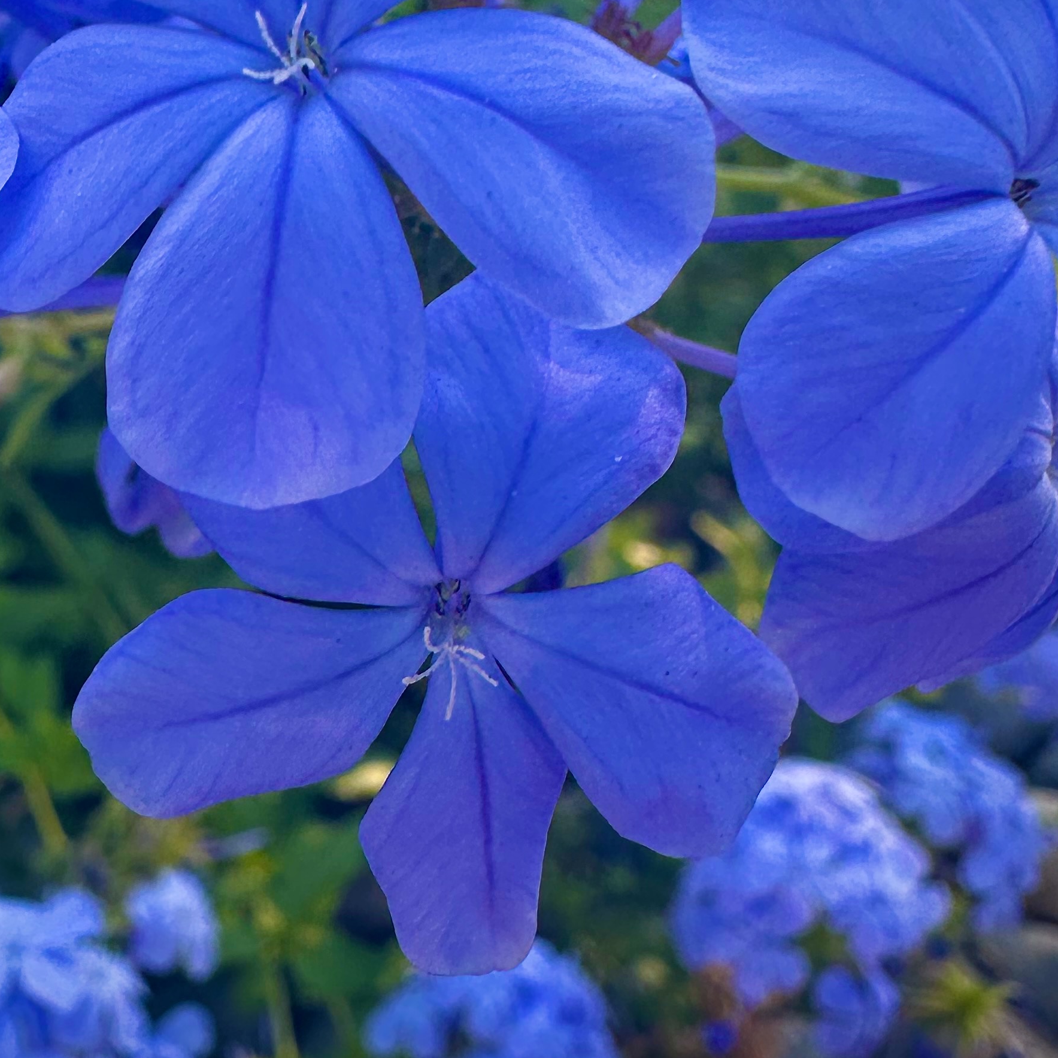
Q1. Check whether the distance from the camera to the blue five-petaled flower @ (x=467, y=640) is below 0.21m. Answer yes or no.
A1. Yes.

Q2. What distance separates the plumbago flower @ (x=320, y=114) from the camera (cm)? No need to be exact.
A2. That's 10cm.

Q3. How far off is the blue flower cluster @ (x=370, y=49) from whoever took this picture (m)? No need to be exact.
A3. Somewhere near 0.10m.

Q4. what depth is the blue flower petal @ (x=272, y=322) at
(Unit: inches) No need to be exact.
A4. Roughly 4in from the viewpoint.

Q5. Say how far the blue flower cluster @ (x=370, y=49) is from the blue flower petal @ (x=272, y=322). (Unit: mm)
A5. I get 16mm.

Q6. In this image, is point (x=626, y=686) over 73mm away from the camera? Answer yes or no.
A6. Yes.

